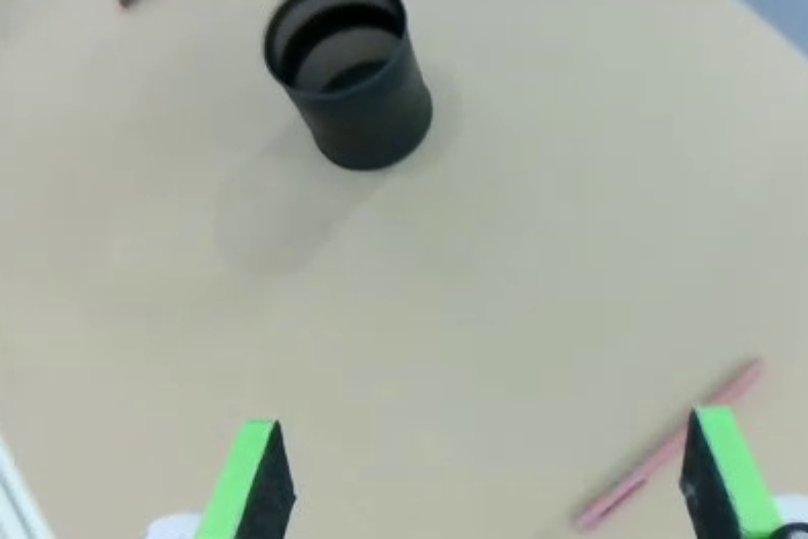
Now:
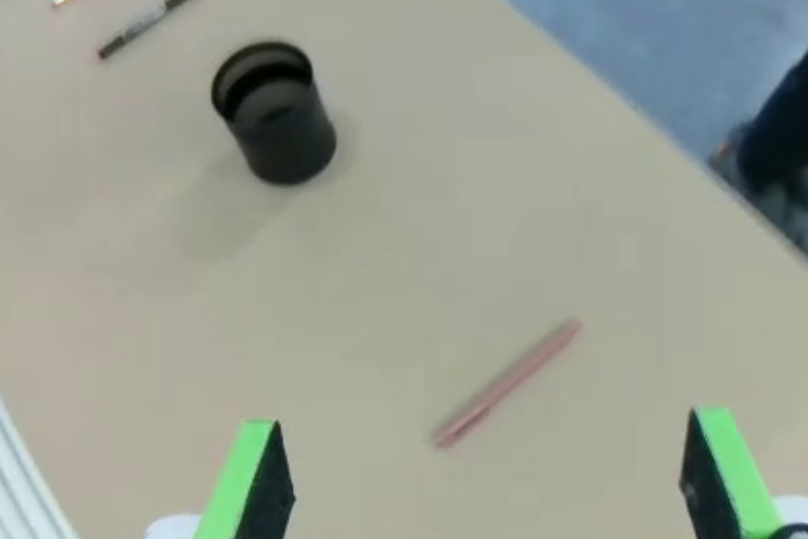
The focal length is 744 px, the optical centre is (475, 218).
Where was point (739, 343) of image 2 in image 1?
out of view
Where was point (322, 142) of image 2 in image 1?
[414, 112]
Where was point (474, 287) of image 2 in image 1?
[627, 310]
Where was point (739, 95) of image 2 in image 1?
out of view
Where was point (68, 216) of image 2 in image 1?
[82, 211]
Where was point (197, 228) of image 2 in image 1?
[249, 227]
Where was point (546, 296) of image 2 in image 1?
[720, 320]
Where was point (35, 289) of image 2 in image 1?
[44, 308]
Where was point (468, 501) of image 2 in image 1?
out of view
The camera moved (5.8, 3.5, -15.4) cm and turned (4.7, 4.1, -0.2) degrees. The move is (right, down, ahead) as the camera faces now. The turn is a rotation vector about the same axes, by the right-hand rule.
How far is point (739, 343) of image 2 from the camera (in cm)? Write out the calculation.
Match in image 1: out of view, so can't triangulate
Depth ≈ 55.4 cm
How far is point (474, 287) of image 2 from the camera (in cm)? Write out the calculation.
Match in image 1: (627, 310)
Lens distortion: small
Without the rotation = (627, 310) rotated by (-4.7, -4.1, 0.2) degrees = (573, 372)
Shift in x = 573 − 474 = 99 px
Pixels from centre = 573 − 475 = 98 px
Depth = (focal length × move right − pixels from centre × move ahead) / shift = (744 × 5.8 − 98 × (-15.4)) / 99 = (4315.2 − (-1509.2)) / 99 = 5824.4 / 99 = 58.8 cm
